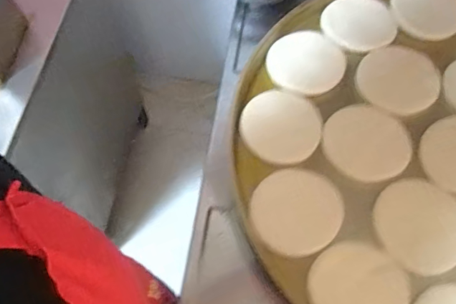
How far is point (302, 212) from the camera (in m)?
0.631
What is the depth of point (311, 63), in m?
0.743
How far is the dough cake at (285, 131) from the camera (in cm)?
70.4
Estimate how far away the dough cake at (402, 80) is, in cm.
72.9
